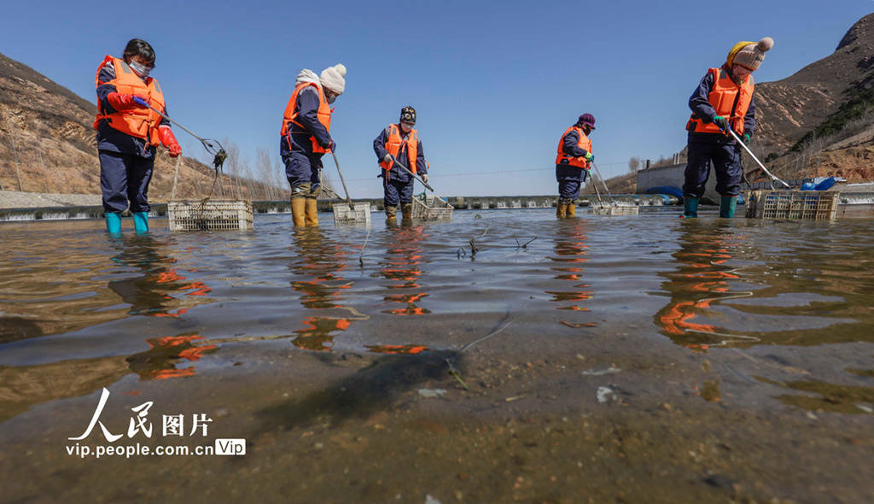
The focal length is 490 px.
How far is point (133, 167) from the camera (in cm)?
374.0
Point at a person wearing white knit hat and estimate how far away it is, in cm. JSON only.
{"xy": [716, 124], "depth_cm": 375.8}
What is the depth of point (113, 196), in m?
3.550
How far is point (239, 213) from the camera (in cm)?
420.8
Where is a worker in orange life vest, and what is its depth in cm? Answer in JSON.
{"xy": [130, 131], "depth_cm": 348.5}
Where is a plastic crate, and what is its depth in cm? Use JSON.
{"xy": [793, 205], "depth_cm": 409.7}
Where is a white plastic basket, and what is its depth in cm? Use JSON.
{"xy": [210, 215], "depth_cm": 415.2}
